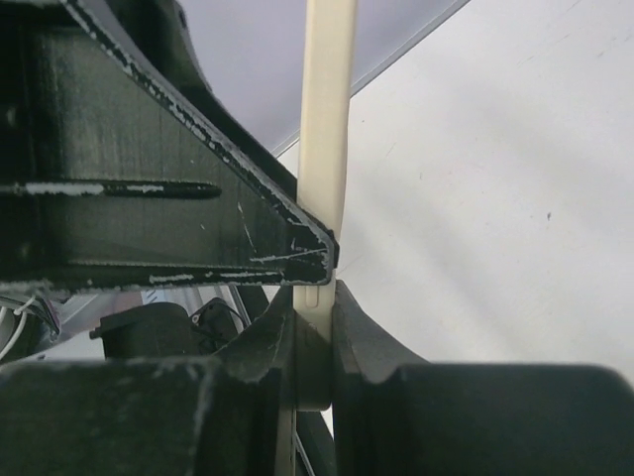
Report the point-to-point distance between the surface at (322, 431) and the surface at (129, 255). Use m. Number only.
0.311
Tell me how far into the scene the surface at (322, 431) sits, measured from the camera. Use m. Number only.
0.350
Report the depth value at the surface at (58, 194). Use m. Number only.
0.090
